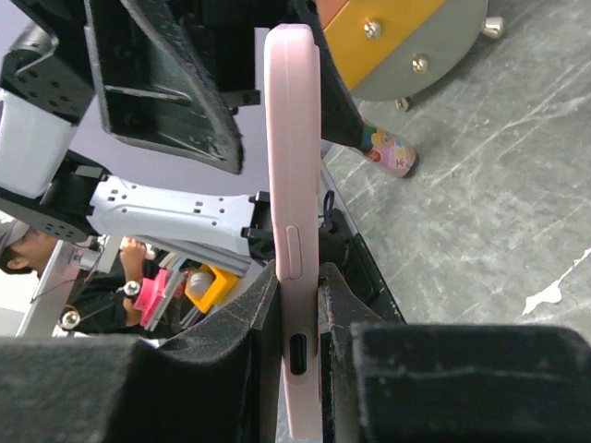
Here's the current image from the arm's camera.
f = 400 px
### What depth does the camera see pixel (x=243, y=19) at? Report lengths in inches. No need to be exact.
9

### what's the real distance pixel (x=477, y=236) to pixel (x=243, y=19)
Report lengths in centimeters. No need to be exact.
29

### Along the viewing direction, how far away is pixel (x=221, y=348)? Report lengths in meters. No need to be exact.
0.07

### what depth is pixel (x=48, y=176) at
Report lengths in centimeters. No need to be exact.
43

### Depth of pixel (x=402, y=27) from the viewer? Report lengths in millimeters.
448

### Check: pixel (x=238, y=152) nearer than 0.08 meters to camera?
no

